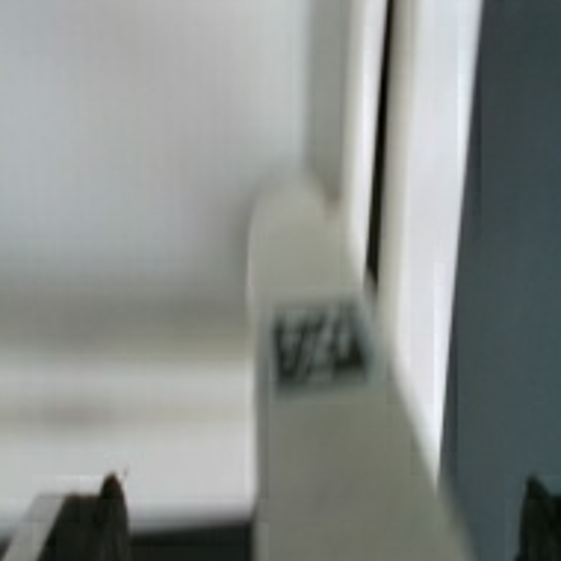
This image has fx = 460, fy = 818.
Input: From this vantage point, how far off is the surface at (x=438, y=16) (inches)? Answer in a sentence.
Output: In this image, the depth of the surface at (x=438, y=16) is roughly 6.2 in.
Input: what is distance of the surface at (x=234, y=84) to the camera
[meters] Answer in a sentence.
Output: The surface at (x=234, y=84) is at a depth of 0.182 m.
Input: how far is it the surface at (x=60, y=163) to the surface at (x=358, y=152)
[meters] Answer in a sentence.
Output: The vector from the surface at (x=60, y=163) to the surface at (x=358, y=152) has a length of 0.115 m.
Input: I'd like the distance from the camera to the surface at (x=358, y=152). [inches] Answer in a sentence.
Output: From the lens, the surface at (x=358, y=152) is about 7.1 in away.
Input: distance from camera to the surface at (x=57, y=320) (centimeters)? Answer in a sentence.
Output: The distance between the lens and the surface at (x=57, y=320) is 19.3 cm.
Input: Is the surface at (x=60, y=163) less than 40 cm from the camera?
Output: yes
